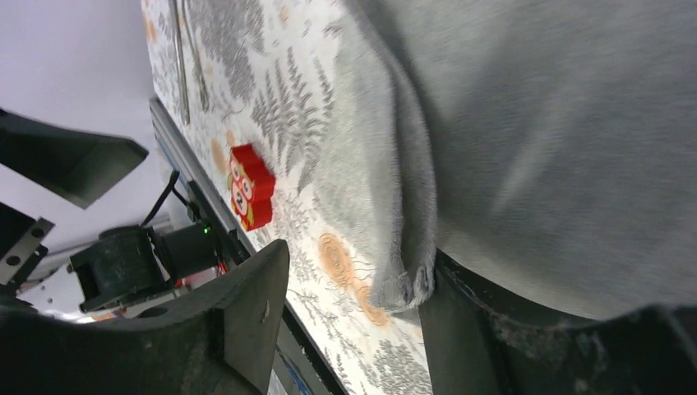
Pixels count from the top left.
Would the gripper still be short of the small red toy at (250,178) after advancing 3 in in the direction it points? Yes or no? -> yes
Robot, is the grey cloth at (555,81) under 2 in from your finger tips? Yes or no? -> no
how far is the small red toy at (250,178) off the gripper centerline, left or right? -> left by 3.2 in
